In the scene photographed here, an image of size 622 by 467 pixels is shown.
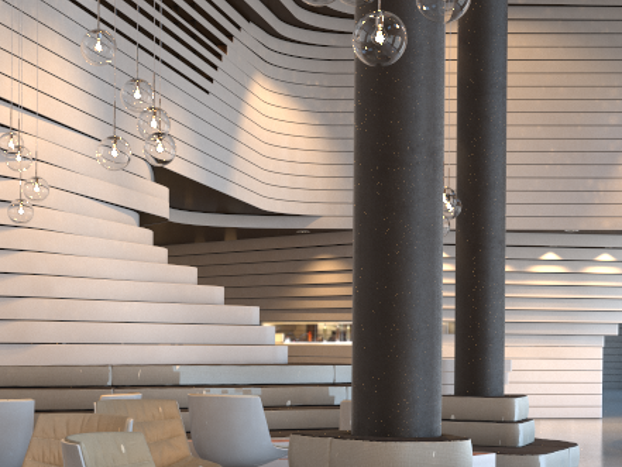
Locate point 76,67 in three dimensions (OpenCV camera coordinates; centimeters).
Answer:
(-198, -139, 1056)

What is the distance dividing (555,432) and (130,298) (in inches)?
288

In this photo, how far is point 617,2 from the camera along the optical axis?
17.6 meters

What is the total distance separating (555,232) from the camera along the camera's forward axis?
17.9 meters

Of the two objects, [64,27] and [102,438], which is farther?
[64,27]

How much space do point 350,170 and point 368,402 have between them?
1252cm

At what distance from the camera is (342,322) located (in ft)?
61.6

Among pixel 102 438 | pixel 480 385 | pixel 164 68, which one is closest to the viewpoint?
pixel 102 438

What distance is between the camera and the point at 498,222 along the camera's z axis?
372 inches

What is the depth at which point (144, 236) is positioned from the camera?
37.7 ft

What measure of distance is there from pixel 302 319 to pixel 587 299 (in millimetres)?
4243

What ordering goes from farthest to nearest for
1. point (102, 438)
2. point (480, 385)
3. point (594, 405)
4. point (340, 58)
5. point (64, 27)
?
point (594, 405), point (340, 58), point (64, 27), point (480, 385), point (102, 438)

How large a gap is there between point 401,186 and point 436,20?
131cm

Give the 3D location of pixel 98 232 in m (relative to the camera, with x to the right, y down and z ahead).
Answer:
(-1.83, -0.01, 10.64)

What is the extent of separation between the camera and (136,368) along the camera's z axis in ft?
32.8

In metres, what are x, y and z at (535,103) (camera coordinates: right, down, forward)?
(3.08, -1.77, 17.61)

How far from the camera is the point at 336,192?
57.3 ft

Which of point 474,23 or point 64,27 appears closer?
point 474,23

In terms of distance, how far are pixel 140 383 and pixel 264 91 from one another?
7.51 meters

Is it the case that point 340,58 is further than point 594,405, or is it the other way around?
point 594,405

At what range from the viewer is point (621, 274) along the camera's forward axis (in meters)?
18.9

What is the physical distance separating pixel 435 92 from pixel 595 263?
45.4 feet

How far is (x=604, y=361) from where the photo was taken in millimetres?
33731
